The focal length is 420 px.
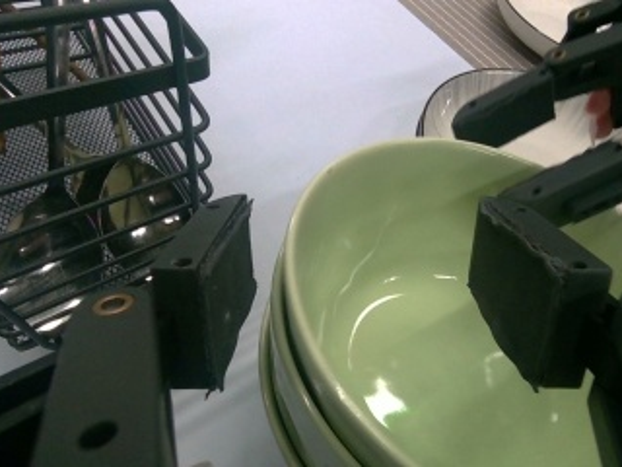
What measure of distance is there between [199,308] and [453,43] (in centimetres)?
37.8

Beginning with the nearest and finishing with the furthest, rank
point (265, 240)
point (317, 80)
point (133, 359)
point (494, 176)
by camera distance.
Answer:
1. point (133, 359)
2. point (494, 176)
3. point (265, 240)
4. point (317, 80)

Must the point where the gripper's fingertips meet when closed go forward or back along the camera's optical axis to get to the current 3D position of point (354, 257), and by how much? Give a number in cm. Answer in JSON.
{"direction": "forward", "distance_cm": 5.0}

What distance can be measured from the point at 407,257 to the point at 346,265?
0.03 m

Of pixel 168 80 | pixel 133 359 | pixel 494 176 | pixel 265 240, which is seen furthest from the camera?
pixel 265 240

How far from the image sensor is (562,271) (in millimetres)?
64

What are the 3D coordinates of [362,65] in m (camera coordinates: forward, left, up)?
(0.334, -0.041, 0.134)

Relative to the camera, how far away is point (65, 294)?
16.4 cm

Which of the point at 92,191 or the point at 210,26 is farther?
the point at 210,26

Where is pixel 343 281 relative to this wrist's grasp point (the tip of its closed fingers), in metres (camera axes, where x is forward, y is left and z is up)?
(0.050, 0.004, -0.011)

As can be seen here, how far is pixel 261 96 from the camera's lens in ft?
0.97

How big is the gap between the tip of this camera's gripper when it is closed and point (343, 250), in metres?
0.04

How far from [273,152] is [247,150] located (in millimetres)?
16

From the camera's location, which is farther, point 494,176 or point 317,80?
point 317,80

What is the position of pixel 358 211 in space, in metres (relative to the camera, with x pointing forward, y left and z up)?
(0.151, -0.017, 0.008)

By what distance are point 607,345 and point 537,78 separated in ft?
0.42

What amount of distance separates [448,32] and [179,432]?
0.38 m

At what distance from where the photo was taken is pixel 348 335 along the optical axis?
164 mm

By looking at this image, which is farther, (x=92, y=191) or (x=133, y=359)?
(x=92, y=191)

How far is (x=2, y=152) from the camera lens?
0.682 ft

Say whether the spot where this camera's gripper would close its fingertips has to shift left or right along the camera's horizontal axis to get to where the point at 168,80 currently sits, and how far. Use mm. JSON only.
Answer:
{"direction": "left", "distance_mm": 50}

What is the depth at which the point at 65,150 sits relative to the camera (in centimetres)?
16.8

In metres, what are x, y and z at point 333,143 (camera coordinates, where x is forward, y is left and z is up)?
(0.280, -0.015, 0.060)

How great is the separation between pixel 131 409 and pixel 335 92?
0.943 ft

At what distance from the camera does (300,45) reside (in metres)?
0.33

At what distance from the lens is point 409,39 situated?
0.36m

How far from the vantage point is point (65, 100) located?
93mm
